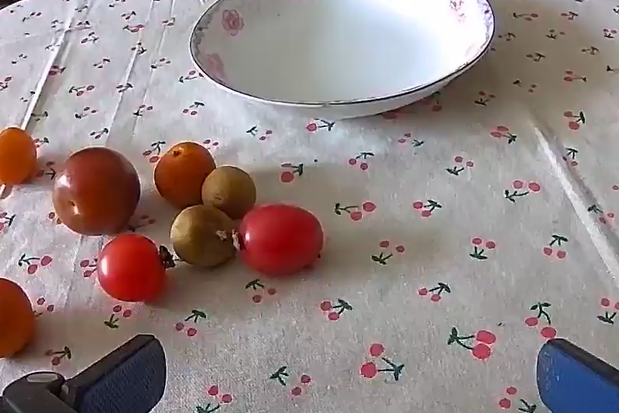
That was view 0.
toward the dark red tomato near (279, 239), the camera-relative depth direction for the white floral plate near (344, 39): closer
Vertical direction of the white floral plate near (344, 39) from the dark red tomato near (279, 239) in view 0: up
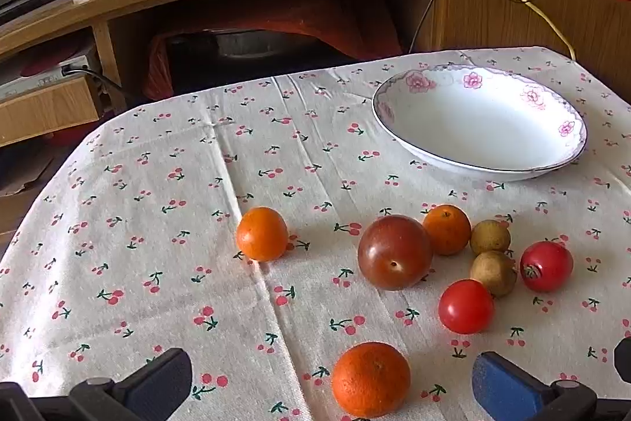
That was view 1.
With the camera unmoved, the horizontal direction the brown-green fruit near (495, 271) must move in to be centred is left.
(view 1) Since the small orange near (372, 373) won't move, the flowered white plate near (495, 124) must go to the left in the image to meet it.
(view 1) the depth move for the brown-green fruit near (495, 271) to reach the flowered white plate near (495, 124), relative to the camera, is farther
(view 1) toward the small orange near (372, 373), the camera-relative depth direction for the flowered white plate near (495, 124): closer
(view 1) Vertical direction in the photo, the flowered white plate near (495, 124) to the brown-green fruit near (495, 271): down.
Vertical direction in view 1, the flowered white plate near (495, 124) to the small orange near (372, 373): down.
